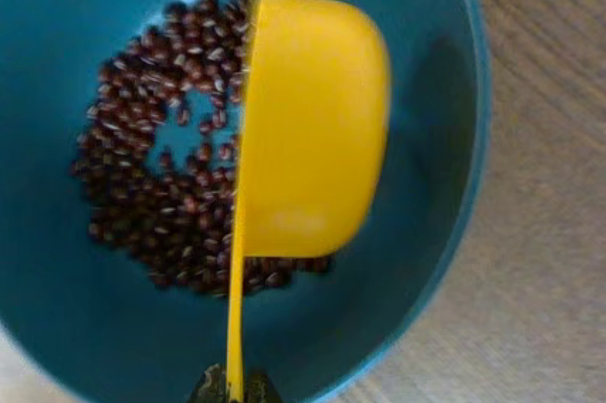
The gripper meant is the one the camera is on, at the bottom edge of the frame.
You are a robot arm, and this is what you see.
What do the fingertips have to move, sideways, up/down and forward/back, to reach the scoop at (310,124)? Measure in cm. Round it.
2 right, 4 up, 4 forward

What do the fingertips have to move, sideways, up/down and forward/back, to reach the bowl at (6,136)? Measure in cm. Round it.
9 left, 3 up, 10 forward

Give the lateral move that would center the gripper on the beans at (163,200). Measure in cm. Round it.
3 left

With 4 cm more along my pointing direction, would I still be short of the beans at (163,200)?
yes

